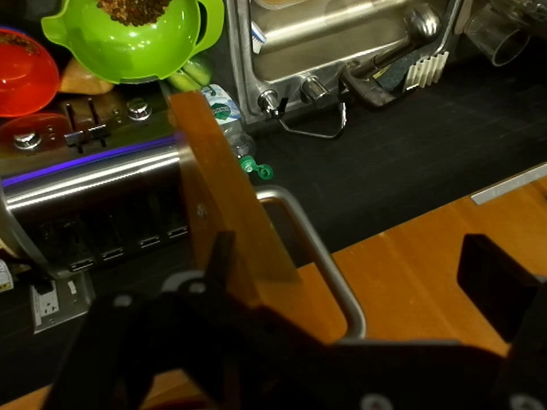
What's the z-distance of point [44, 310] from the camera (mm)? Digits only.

797

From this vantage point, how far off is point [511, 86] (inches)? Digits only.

43.9

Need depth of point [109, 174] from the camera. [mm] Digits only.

651

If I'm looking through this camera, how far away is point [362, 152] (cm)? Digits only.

100.7

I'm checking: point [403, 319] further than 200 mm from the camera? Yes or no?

yes

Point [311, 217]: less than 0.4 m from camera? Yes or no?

no

